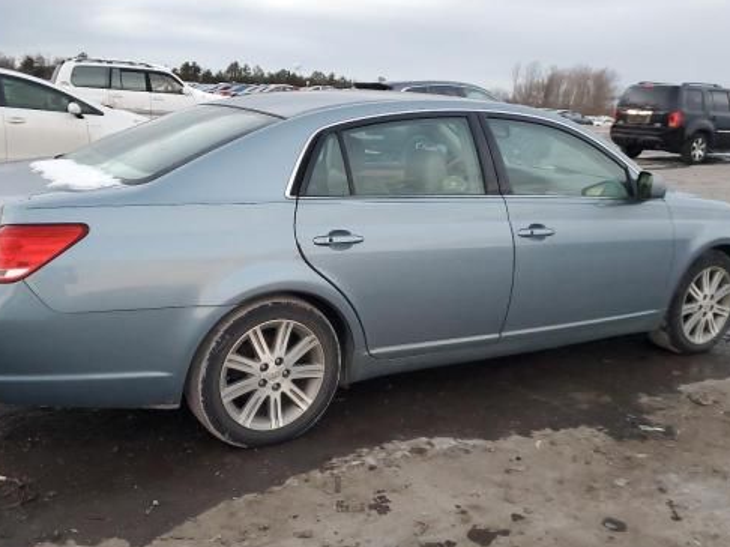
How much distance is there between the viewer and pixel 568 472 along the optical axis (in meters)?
3.47

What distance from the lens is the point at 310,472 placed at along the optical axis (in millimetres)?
3339

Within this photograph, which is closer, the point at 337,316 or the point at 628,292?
the point at 337,316

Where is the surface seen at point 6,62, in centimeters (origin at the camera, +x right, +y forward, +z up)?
(-2057, 4567, 1211)

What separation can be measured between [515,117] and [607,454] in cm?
176

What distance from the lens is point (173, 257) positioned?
10.3 ft

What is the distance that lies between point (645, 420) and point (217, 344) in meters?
2.22

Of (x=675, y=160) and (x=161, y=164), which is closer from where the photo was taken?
(x=161, y=164)

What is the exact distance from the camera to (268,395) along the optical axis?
3.50 meters

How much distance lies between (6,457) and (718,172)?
1584 centimetres

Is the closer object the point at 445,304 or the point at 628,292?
the point at 445,304

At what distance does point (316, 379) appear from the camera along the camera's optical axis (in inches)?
142

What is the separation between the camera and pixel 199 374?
10.9 feet

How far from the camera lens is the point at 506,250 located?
396 cm

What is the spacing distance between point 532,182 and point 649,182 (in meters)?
0.75

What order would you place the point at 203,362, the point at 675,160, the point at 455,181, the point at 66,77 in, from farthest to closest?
the point at 675,160, the point at 66,77, the point at 455,181, the point at 203,362

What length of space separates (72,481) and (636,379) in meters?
3.11

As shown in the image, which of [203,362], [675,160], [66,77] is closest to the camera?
[203,362]

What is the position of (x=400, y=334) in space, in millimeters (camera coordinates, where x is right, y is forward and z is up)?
(165, 3758, -286)

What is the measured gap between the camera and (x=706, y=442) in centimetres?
385

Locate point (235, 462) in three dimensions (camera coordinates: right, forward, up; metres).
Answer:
(-0.56, 3.39, -0.81)

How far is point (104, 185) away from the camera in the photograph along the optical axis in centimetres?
331

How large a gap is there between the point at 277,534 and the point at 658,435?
203 cm
